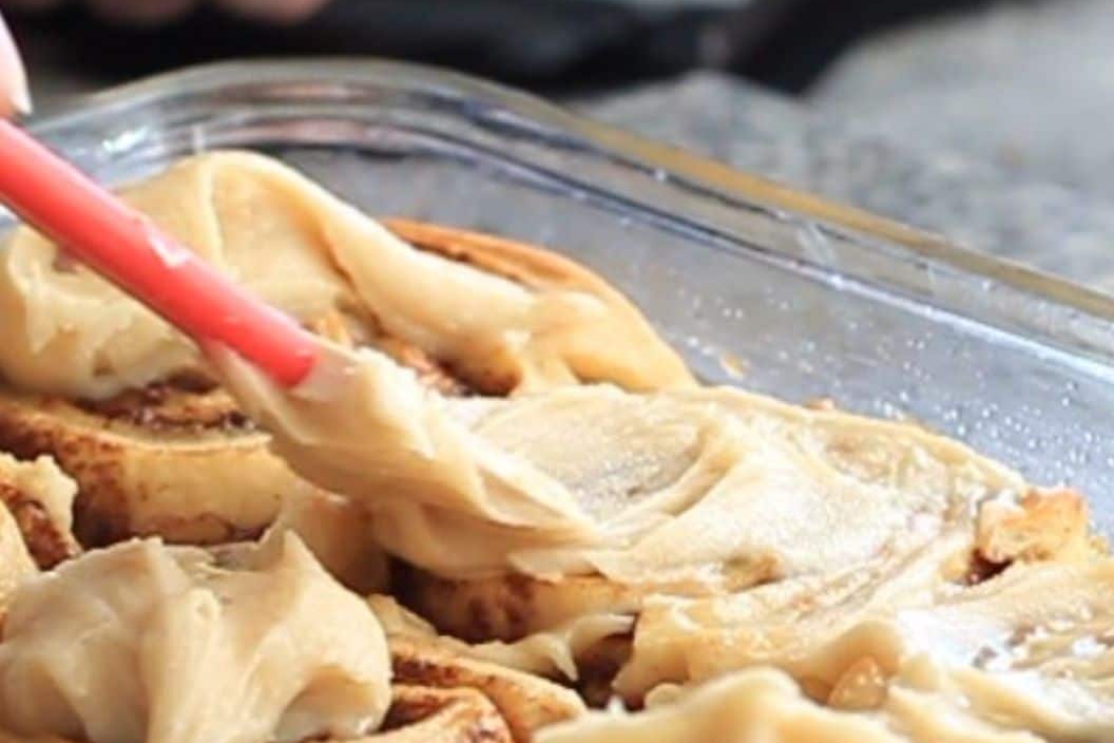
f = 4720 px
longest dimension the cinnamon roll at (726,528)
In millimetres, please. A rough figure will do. About 100 mm, I think.
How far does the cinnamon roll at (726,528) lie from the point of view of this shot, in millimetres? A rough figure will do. 592 mm from the camera.
